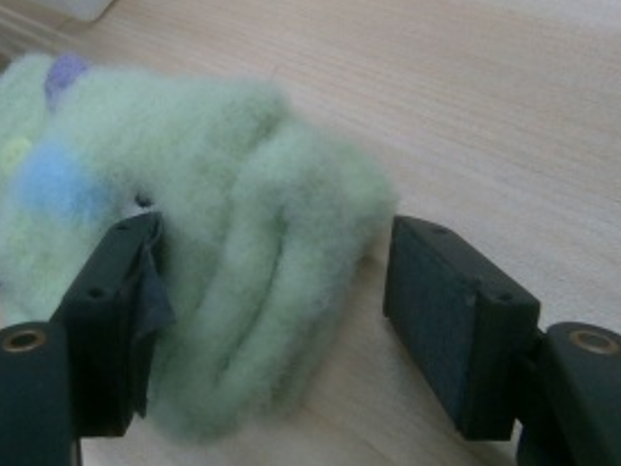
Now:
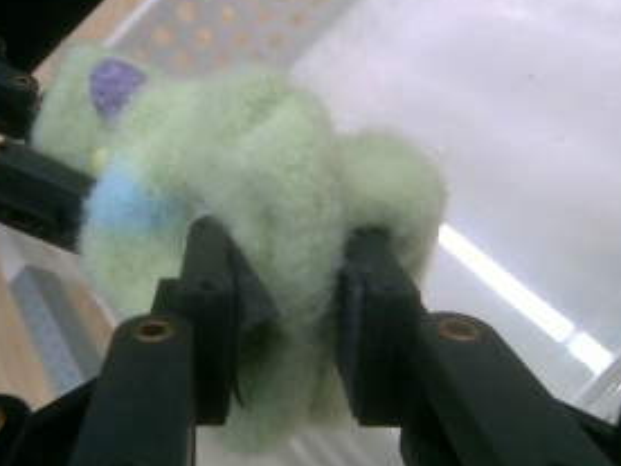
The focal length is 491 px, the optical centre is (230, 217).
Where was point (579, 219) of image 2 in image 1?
out of view
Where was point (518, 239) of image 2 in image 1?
out of view
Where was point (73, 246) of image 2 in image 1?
moved
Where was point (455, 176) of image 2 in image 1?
out of view
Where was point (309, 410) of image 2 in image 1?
moved
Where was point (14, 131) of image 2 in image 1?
moved
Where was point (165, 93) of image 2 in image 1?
moved
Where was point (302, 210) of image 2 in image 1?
moved
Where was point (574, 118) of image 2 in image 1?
out of view
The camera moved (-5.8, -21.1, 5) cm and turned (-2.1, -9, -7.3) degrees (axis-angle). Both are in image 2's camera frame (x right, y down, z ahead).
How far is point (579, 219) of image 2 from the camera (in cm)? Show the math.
Same point in image 1: out of view, so can't triangulate
Depth ≈ 17.5 cm
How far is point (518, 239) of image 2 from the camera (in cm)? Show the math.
Same point in image 1: out of view, so can't triangulate
Depth ≈ 18.1 cm
